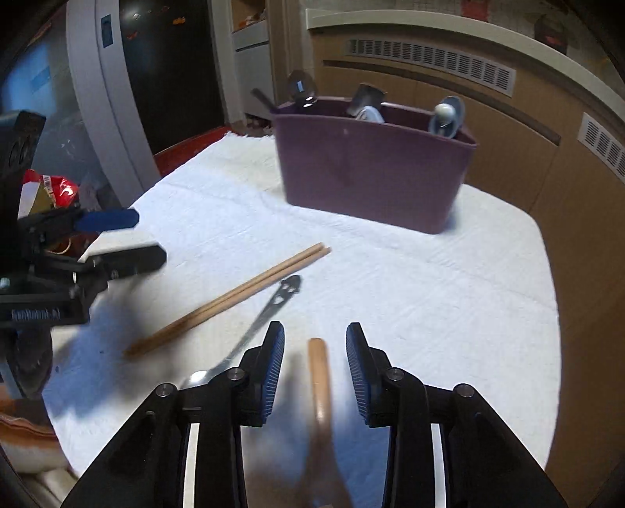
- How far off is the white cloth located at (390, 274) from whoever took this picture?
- About 199 millimeters from the camera.
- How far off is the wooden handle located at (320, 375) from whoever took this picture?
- About 144 millimeters from the camera.
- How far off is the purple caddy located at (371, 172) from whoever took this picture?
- About 199 millimeters from the camera.
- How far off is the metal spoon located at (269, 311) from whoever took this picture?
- About 182 millimeters from the camera.
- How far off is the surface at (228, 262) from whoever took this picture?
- About 214 millimeters from the camera.
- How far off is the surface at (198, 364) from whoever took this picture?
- About 154 millimeters from the camera.
